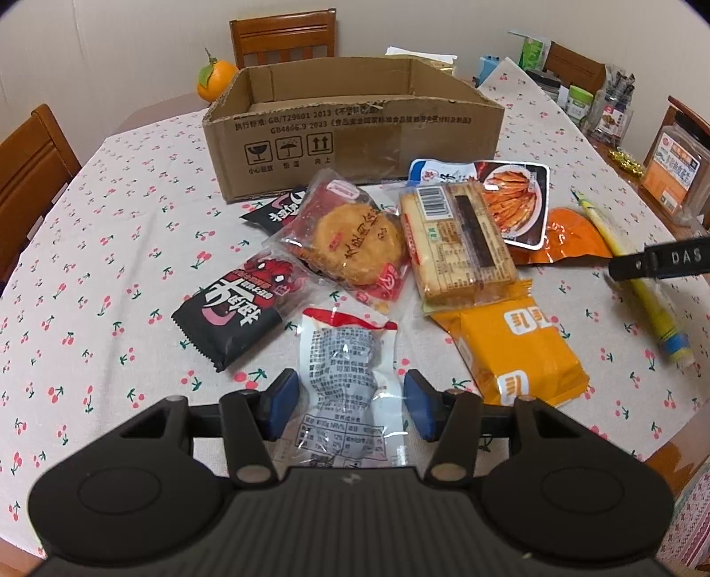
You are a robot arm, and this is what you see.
The range from the camera to point (438,132) is 24.7cm.
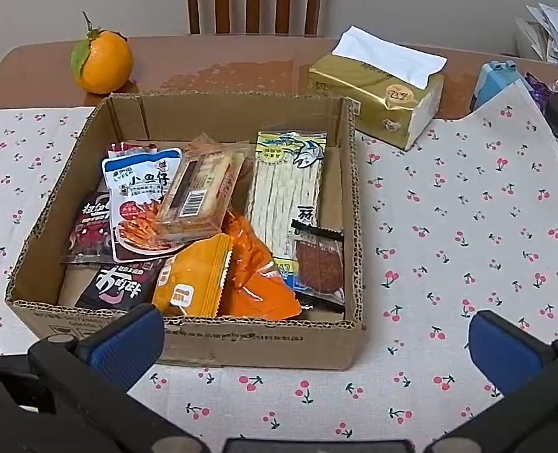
The range from the camera to point (483,348) is 12.1cm.
